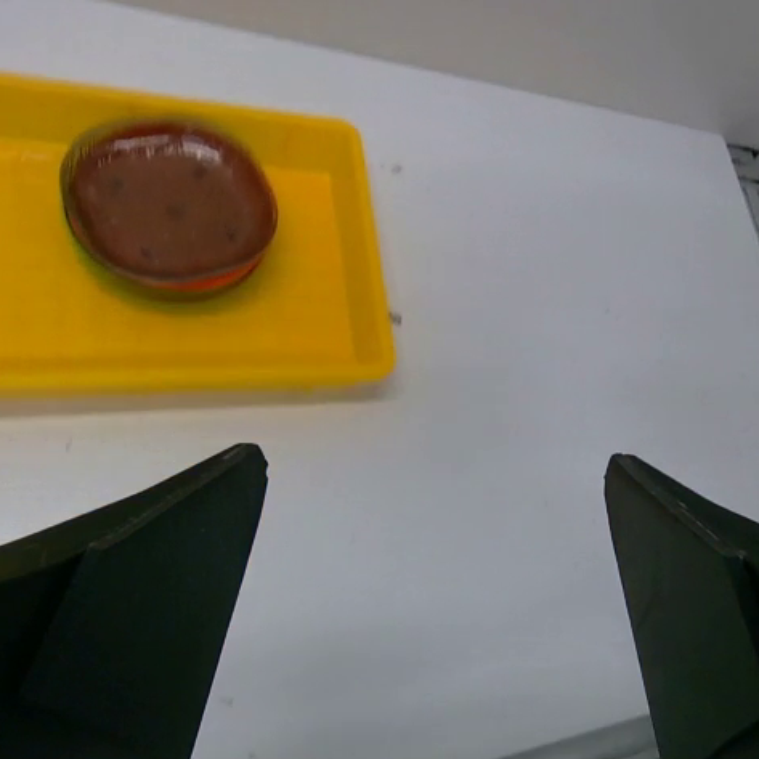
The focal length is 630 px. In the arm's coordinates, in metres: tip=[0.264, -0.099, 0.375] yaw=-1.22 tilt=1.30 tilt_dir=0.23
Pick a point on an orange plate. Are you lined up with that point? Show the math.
Orange plate: at (37, 320)
Where the gripper would land if lowered straight down: (247, 584)
Offset right in the image ~ -0.173 m
Offset up in the image ~ 0.176 m
Image right, in the arm's axes = (cos(yaw), sin(yaw)) = (cos(-1.22), sin(-1.22)) = (0.344, -0.939)
Image up, in the arm's axes = (-sin(yaw), cos(yaw)) = (0.939, 0.344)
Move = offset right * image right + offset up * image up = -0.173 * (0.344, -0.939) + 0.176 * (0.939, 0.344) = (0.106, 0.223) m
New position = tip + move = (0.264, -0.099) + (0.106, 0.223) = (0.370, 0.124) m
Distance to move = sqrt(0.106**2 + 0.223**2) = 0.247 m
Lined up (within 0.02 m)? 0.247 >= 0.02, so no
